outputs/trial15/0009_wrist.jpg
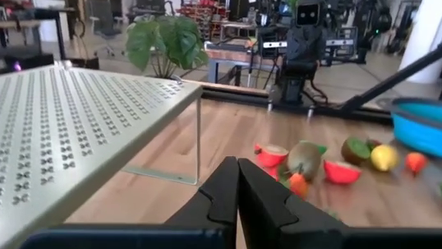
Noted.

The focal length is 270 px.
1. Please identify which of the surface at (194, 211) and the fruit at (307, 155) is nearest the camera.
surface at (194, 211)
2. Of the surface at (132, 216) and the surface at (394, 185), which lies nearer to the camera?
surface at (132, 216)
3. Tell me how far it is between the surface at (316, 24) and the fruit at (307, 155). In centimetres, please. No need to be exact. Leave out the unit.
26
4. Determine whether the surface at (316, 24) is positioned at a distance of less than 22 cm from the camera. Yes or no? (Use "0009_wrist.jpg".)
No.
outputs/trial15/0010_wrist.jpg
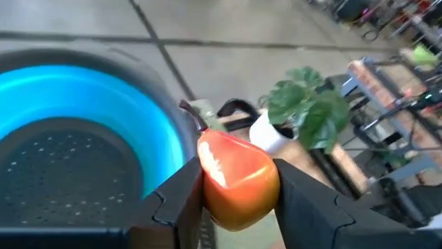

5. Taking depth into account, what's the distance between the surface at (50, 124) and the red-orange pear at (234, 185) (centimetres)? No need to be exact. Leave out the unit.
25
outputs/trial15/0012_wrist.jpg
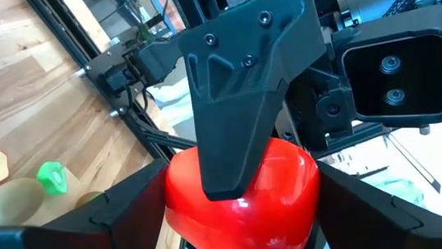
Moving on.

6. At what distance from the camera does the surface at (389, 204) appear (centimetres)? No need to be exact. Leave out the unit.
7
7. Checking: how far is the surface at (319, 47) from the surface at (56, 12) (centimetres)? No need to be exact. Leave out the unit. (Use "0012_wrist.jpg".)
61
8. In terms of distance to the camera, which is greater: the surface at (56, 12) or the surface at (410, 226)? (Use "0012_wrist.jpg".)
surface at (56, 12)
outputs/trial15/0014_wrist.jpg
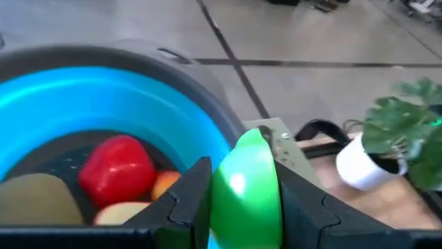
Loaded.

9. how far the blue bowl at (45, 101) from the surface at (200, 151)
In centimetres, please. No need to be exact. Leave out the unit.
12
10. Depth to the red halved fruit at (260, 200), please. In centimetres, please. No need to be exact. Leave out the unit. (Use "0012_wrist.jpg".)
8
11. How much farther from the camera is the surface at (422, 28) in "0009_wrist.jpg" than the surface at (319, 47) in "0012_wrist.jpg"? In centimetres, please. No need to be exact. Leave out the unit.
348
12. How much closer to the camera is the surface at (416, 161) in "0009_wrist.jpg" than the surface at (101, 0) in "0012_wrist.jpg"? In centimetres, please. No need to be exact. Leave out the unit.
174
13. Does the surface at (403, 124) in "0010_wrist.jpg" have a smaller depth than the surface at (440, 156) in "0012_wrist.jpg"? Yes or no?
Yes.
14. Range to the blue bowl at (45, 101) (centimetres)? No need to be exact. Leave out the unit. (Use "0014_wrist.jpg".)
19
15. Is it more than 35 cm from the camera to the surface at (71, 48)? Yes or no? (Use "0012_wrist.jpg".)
Yes.
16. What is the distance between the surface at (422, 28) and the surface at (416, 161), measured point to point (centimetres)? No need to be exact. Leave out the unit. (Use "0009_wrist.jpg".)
404
